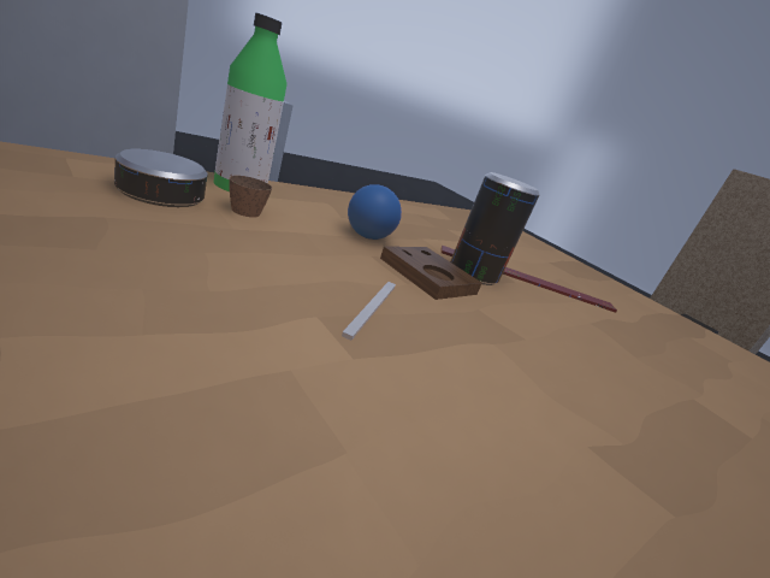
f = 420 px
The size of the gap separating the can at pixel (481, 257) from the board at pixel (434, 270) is 16mm.
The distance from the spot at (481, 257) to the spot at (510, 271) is 109mm.
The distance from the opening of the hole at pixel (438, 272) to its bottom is 5mm.
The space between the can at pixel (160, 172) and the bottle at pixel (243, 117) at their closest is 45mm.
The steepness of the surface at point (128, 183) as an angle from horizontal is 90°.
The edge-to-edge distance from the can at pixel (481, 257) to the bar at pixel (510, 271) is 8mm.
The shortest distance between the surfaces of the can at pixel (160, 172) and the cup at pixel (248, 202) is 22mm.
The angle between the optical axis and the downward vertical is 66°.
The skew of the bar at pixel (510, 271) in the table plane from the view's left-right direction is 7°.
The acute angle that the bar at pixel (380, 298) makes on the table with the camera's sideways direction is 73°.
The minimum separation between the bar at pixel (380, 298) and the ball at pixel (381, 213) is 103mm.
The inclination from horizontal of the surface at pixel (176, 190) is 90°.
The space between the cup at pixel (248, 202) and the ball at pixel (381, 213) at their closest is 92mm.
